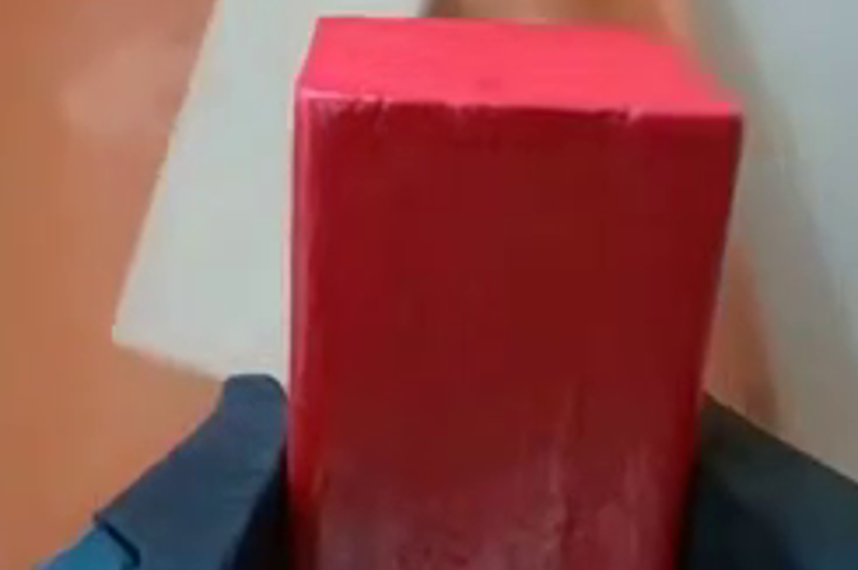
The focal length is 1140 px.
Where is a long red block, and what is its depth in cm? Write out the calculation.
Location: (495, 386)
Edges: (288, 403), (698, 422)
Size in the image = sqrt((698 - 288)**2 + (422 - 403)**2) = 410 px
Real size ~ 2.8 cm
Distance from the camera = focal length * real size / size in the image = 1140 * 2.8 / 410 = 7.8 cm
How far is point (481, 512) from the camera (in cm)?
8.0
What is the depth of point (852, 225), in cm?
16.6
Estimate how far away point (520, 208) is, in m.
0.07
